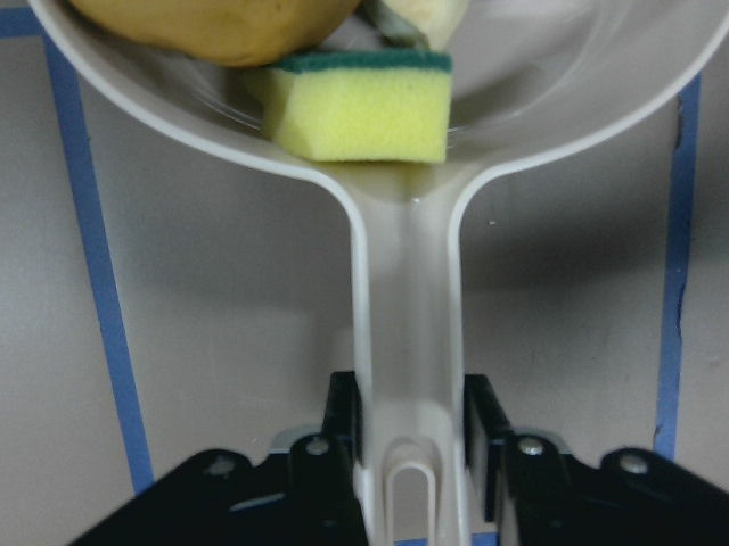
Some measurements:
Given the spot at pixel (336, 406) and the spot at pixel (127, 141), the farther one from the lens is the spot at pixel (127, 141).
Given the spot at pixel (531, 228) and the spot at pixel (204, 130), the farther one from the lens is the spot at pixel (531, 228).
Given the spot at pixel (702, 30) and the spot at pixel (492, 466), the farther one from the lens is the spot at pixel (702, 30).
